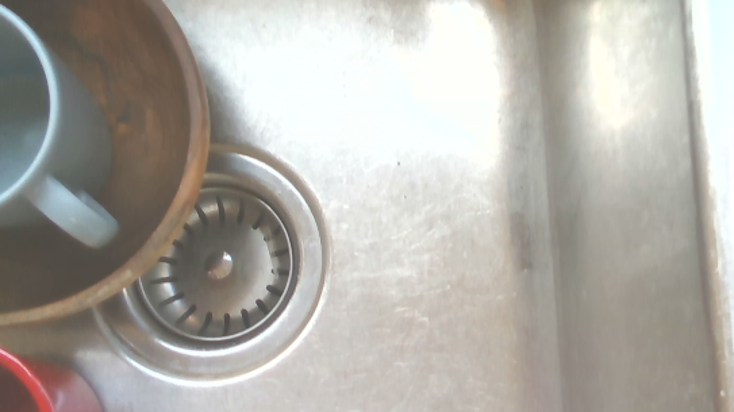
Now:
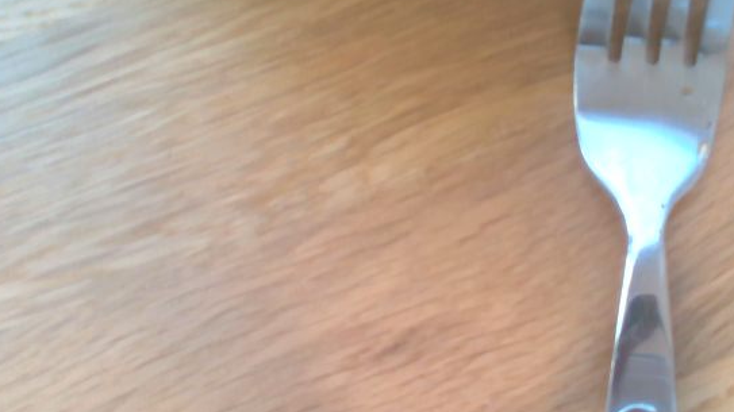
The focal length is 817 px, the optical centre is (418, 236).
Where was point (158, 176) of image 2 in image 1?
out of view
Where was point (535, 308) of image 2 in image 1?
out of view
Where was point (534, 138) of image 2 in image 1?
out of view
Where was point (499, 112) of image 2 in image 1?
out of view
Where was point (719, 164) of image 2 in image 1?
out of view
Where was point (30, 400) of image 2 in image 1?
out of view
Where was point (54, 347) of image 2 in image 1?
out of view
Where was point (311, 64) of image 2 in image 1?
out of view
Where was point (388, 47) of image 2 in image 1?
out of view
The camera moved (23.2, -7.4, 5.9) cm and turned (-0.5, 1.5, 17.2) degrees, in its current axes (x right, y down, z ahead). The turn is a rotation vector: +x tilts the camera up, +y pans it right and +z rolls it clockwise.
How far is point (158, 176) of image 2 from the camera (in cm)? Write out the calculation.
In image 1: out of view, so can't triangulate
Depth ≈ 16.7 cm
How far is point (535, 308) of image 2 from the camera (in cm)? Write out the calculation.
In image 1: out of view, so can't triangulate
Depth ≈ 16.6 cm
